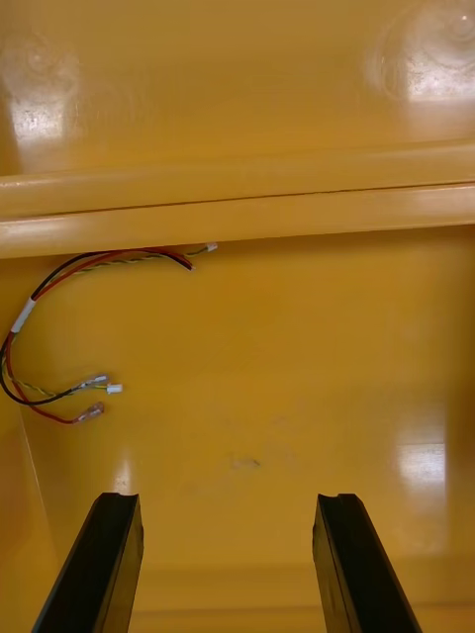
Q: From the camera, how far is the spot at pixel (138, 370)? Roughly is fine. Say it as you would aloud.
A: Two hundred thirty-five millimetres.
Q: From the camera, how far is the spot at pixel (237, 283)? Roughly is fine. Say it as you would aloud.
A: Two hundred twenty-one millimetres.
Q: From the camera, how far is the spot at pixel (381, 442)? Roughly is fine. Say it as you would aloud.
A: Two hundred forty-seven millimetres.
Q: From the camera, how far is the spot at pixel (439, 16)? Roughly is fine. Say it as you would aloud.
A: One hundred eighty-six millimetres.
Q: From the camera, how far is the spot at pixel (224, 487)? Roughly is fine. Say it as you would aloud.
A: Two hundred fifty-six millimetres.
